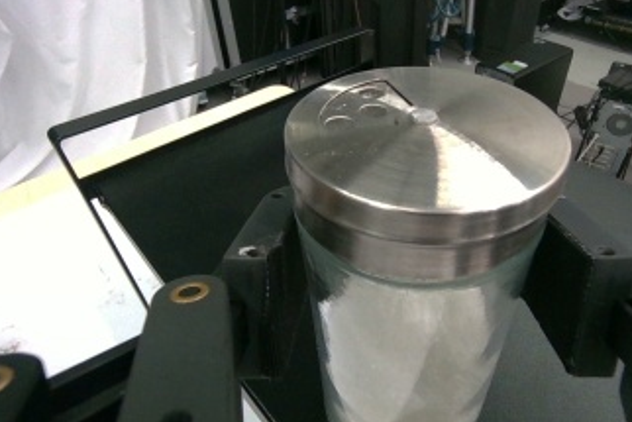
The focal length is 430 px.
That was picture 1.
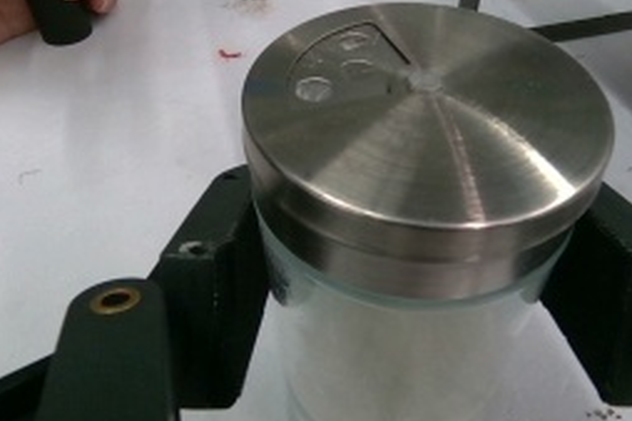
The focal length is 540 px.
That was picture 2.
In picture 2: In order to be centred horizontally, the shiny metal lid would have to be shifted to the left.
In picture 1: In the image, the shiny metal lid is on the right.
